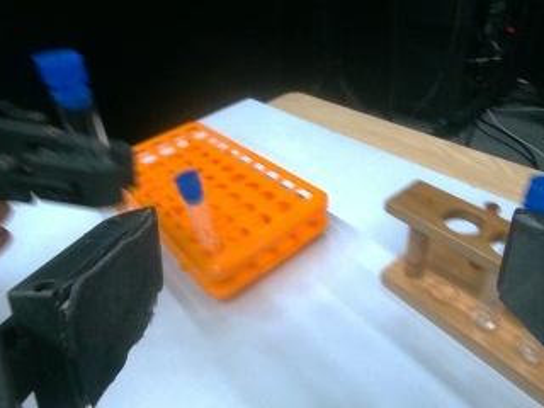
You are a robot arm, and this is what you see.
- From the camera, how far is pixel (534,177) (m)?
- About 0.173m.
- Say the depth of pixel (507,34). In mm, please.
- About 1707mm.
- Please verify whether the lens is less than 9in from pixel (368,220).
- No.
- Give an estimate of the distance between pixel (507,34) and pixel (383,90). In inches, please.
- About 29.7in.
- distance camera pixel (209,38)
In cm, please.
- About 124.6cm.
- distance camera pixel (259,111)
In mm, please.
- About 591mm.
